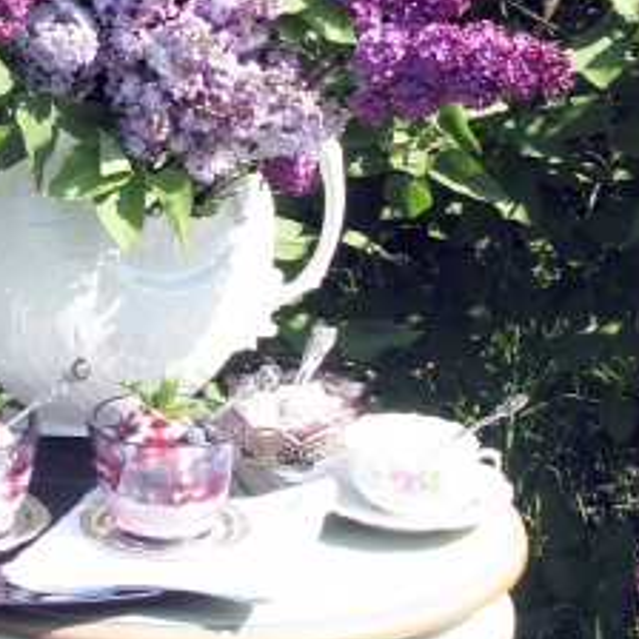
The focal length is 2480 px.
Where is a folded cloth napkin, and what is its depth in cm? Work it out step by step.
Position in the image: (183, 571)
Opposite edges: (7, 577), (320, 532)
Size in pixels = sqrt((320 - 7)^2 + (577 - 532)^2) = 316 px
Real size: about 22.8 cm
Depth = focal length * real size / size in pixels = 2480 * 22.8 / 316 = 178.9 cm
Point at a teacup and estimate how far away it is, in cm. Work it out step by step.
Position in the image: (417, 463)
Opposite edges: (346, 452), (497, 472)
Size in pixels = sqrt((497 - 346)^2 + (472 - 452)^2) = 152 px
Real size: about 11.5 cm
Depth = focal length * real size / size in pixels = 2480 * 11.5 / 152 = 187.6 cm
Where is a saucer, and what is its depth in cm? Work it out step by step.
Position in the image: (415, 520)
Opposite edges: (318, 474), (509, 503)
Size in pixels = sqrt((509 - 318)^2 + (503 - 474)^2) = 193 px
Real size: about 14.7 cm
Depth = focal length * real size / size in pixels = 2480 * 14.7 / 193 = 188.9 cm
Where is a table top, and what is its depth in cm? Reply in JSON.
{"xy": [286, 626], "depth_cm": 174.2}
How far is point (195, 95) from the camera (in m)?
1.79
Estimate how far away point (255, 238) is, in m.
2.00
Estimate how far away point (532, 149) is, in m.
2.27
